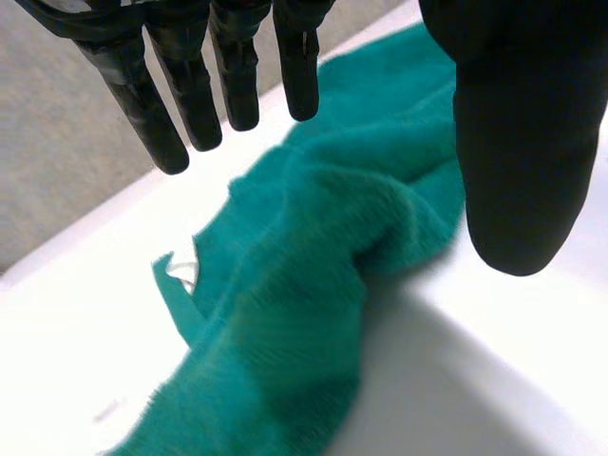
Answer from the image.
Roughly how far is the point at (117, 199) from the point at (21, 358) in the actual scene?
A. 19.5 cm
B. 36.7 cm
B.

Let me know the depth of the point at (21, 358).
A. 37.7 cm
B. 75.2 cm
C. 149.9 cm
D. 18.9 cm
A.

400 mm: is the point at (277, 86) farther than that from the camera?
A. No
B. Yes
B.

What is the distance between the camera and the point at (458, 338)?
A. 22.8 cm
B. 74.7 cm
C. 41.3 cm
A.

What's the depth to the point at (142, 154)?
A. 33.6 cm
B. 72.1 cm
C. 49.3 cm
B.

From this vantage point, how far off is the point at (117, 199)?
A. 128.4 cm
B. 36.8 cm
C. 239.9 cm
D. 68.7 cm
D.

